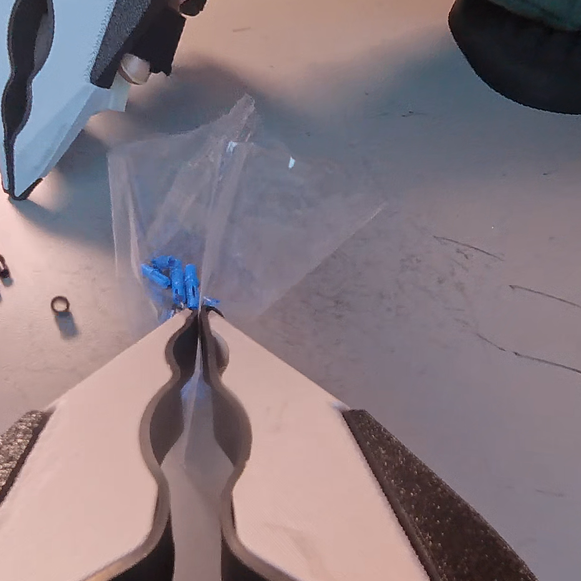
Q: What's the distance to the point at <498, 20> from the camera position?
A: The point at <498, 20> sits about 36.3 centimeters away.
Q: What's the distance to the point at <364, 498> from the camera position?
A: The point at <364, 498> sits about 7.8 centimeters away.
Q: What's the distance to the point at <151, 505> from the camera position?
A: The point at <151, 505> sits about 7.1 centimeters away.
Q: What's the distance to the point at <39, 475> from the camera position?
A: The point at <39, 475> sits about 7.3 centimeters away.
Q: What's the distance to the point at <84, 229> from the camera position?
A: The point at <84, 229> sits about 22.5 centimeters away.
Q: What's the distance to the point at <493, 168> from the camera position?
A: The point at <493, 168> sits about 30.6 centimeters away.
